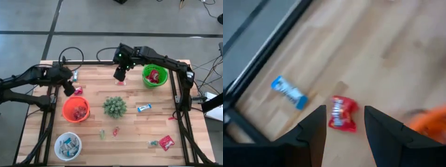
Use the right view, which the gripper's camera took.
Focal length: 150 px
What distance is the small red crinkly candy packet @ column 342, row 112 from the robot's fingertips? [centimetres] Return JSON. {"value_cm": 19.6}
